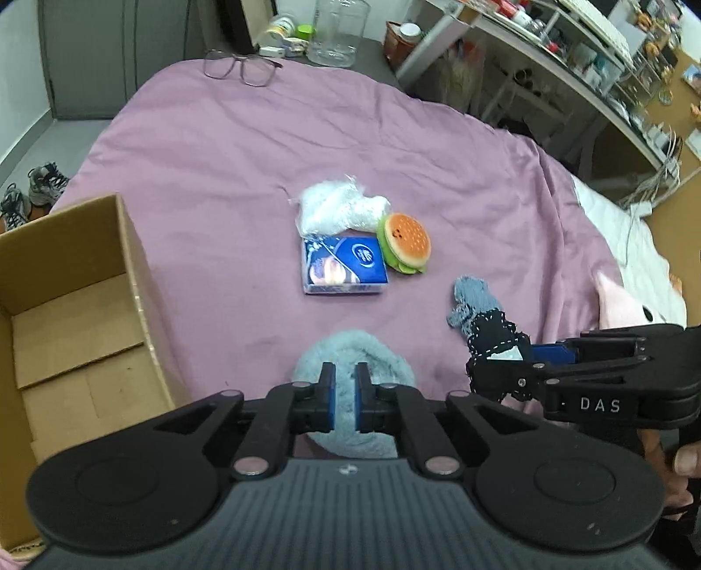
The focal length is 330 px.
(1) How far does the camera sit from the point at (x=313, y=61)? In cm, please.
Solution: about 60.9 cm
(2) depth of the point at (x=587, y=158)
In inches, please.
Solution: about 41.0 in
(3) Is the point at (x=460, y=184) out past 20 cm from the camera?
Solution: yes
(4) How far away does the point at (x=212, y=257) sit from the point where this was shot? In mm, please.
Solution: about 279 mm
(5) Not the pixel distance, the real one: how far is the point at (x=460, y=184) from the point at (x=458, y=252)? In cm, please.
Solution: about 13.8 cm
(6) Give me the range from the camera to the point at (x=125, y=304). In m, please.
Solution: about 0.225 m
